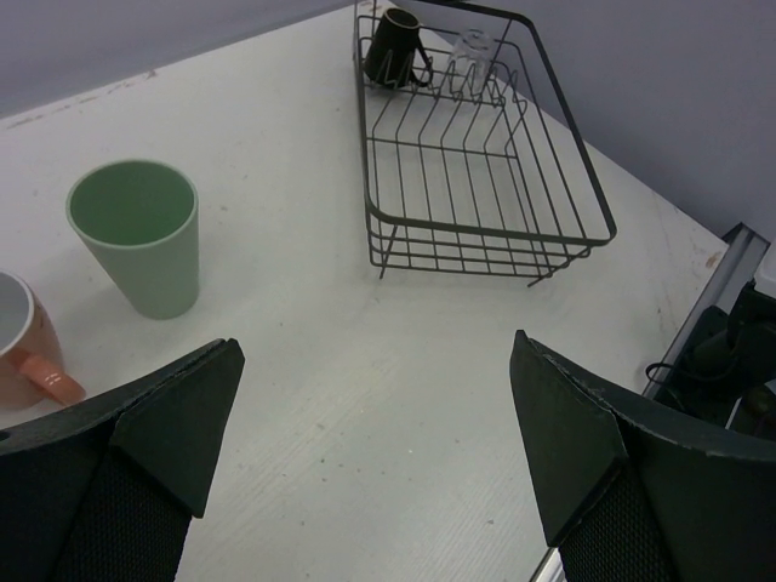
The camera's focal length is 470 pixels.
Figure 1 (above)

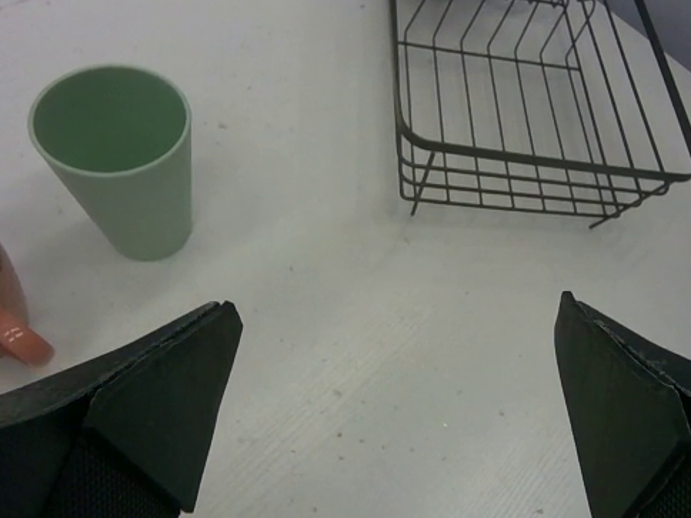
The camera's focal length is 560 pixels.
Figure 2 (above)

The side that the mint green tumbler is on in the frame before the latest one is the left.
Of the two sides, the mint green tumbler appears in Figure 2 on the left.
